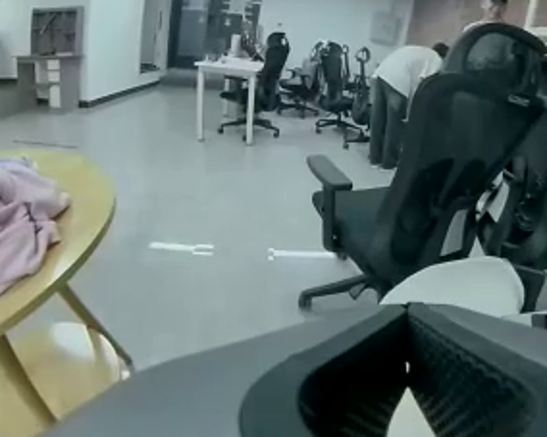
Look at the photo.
**Question:** Range to point (364, 214)? I need it in m.
**Answer:** 1.01

**Question:** Tell me whether point (384, 153) is closer to the camera than point (230, 95). (Y/N)
**Answer:** Y

**Question:** what depth is point (465, 154) at
I need it in m.
**Answer:** 0.66

**Question:** Guess how far point (353, 289) is from the lens. I need it in m.
**Answer:** 1.08

**Question:** Judging from the image, how far is point (353, 289) from point (230, 95)? I need it in m.
**Answer:** 2.57

**Question:** What's the depth to point (314, 245)? I need it in m.
**Answer:** 1.65

**Question:** how far between point (364, 214) and point (465, 154)
I need it in m.
**Answer:** 0.43

**Question:** Could you work out the distance between point (384, 153) and point (314, 245)? I need it in m.
**Answer:** 1.35

